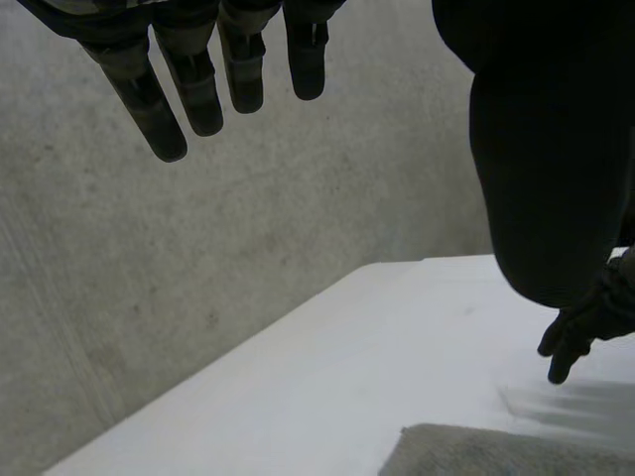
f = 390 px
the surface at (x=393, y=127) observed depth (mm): 1157
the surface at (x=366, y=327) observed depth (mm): 637
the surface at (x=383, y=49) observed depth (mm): 1148
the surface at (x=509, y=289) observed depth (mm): 604
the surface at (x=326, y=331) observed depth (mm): 676
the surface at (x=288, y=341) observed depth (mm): 690
